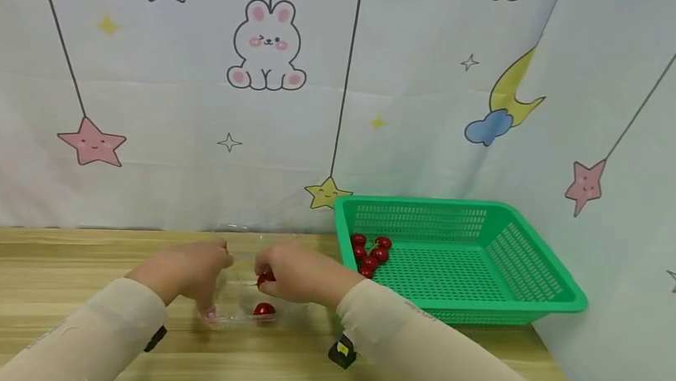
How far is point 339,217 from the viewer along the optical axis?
0.706 metres

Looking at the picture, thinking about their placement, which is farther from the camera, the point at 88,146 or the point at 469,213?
the point at 469,213

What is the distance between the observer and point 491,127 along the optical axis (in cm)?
71.3

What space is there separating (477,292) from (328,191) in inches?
12.75

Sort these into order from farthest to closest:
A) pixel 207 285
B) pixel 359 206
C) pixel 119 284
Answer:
pixel 359 206, pixel 207 285, pixel 119 284

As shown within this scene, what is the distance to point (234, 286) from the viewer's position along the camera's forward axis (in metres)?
0.658

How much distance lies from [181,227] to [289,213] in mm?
212

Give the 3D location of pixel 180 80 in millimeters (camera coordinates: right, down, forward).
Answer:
(-234, -182, 581)

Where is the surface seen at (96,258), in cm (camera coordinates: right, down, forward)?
(-41.0, 12.8, 64.7)

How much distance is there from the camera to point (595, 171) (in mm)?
671

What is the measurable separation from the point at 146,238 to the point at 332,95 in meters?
0.445

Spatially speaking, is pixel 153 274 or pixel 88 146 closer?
pixel 153 274

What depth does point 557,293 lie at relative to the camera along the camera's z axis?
2.158 ft

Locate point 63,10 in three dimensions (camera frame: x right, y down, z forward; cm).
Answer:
(-35.0, -25.6, 48.3)

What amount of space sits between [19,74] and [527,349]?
86.2 cm

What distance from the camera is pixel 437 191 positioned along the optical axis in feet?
2.584

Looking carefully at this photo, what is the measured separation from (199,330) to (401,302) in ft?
1.021

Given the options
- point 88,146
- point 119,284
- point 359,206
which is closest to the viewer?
point 119,284

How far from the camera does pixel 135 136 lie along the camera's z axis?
61.8cm

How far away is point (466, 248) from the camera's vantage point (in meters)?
0.827

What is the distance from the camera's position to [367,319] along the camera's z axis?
44.4 centimetres

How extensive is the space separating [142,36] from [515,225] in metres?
0.698
